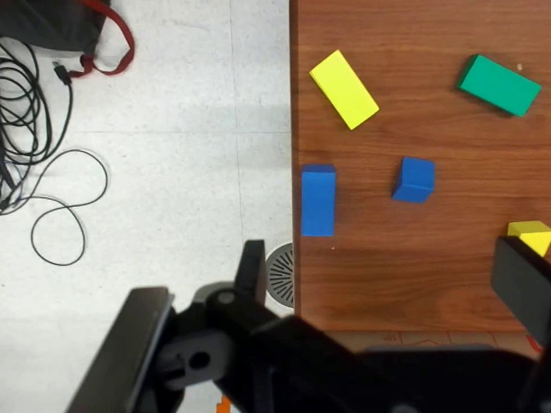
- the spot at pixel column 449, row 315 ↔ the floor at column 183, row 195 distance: 904 millimetres
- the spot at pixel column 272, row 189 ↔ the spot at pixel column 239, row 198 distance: 97 millimetres
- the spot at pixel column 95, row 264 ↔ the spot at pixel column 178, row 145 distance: 455 millimetres
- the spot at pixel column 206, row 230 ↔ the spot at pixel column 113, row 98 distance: 423 millimetres
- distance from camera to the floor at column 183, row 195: 1194 millimetres
